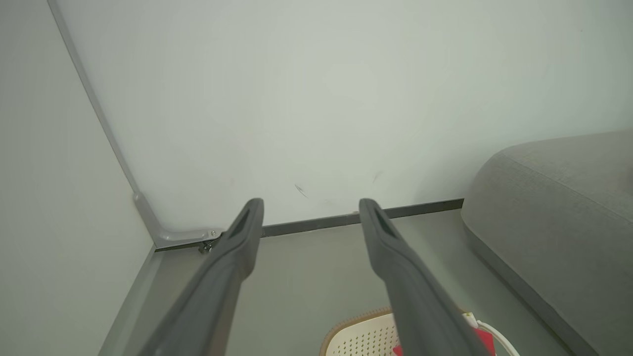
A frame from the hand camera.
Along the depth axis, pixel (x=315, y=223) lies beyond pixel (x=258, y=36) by 30 cm.
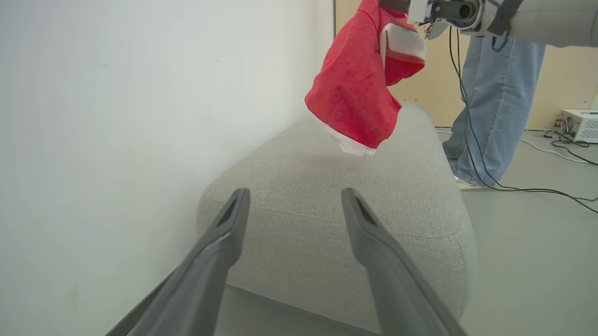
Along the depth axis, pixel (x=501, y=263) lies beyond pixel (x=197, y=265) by 58 cm.
